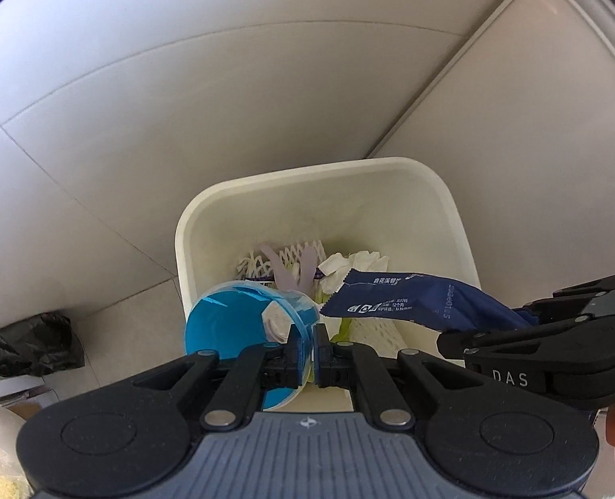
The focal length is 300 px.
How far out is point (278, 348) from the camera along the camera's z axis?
3.87 inches

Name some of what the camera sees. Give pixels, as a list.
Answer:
- blue plastic cup (230,322)
- pale cabinet panel (510,130)
- dark blue wrapper (409,303)
- crumpled black plastic bag (33,346)
- white square bin (181,239)
- cardboard box (18,393)

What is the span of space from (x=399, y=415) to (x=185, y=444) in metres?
0.049

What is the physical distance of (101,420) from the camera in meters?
0.048

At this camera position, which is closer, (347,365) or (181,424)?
(181,424)

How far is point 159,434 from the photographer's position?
49mm

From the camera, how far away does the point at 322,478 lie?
0.043 m

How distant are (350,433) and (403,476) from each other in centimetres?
1.6

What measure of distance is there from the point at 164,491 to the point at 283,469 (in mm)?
24

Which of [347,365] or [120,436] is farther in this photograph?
[347,365]

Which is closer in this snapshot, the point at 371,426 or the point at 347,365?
the point at 371,426

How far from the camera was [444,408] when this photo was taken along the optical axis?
0.058m

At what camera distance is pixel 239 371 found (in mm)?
78

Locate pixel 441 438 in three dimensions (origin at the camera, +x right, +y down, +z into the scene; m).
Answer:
(0.030, 0.041, 0.049)

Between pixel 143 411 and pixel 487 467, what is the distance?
78 millimetres

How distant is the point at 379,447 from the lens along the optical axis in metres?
0.050

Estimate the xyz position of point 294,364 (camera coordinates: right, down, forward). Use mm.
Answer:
(-4, 38, 91)

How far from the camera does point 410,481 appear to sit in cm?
4.0
